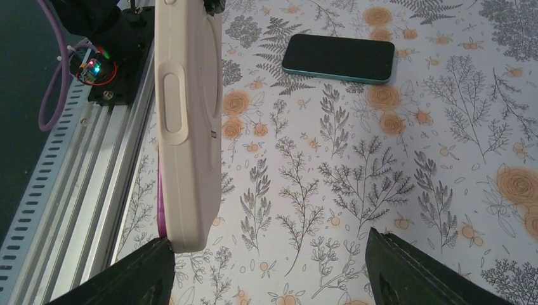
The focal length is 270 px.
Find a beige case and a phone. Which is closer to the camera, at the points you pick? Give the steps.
Beige case: pixel (187, 28), depth ≈ 8.8 cm
Phone: pixel (350, 60), depth ≈ 37.0 cm
Compare the depths: 8.8 < 37.0
Answer: beige case
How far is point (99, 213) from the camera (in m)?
0.338
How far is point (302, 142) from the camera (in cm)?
33.8
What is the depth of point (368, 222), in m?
0.288
